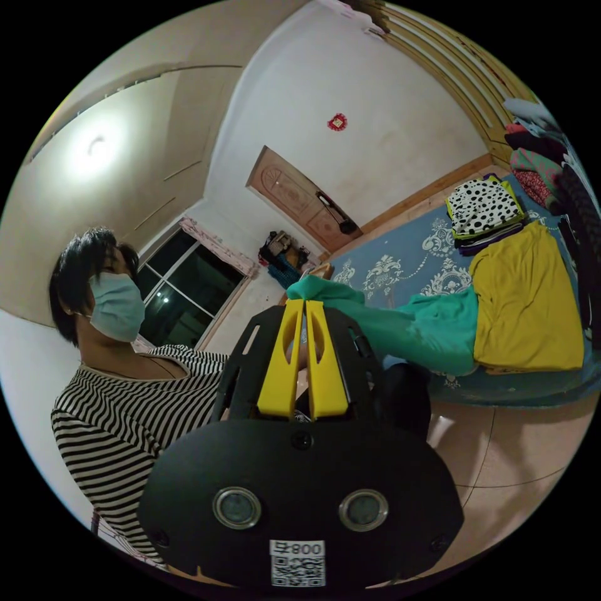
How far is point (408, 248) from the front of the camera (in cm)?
77.9

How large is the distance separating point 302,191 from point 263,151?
2.986 ft

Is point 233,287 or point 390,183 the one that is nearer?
point 390,183

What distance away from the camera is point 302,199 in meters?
2.598

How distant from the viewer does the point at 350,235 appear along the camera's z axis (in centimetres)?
274.9

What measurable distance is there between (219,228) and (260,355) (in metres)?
3.982

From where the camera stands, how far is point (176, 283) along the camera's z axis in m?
2.923

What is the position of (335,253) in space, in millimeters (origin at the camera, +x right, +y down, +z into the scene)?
(691, -980, 3161)

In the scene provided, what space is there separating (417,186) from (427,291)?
80.52 inches

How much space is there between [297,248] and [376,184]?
1.914 m

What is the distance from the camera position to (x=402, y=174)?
1595 millimetres

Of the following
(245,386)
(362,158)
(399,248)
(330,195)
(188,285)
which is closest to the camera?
(245,386)

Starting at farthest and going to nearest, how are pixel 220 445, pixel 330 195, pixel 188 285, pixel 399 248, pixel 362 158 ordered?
pixel 188 285 → pixel 330 195 → pixel 362 158 → pixel 399 248 → pixel 220 445

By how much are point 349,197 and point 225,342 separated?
313.1 cm

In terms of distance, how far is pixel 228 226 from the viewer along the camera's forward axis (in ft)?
11.191

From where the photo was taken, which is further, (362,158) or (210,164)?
(210,164)

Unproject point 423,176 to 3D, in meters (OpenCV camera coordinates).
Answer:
(1.524, -1.564, 1.464)

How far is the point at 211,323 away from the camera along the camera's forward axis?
3.099 m

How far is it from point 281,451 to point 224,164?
3.752 metres

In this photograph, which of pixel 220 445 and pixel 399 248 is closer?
pixel 220 445

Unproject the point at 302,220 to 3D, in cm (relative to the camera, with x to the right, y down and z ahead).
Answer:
(6.7, -154.0, 297.6)

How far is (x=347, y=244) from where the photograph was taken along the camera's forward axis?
9.623 ft

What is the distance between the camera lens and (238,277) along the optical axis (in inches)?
138.93
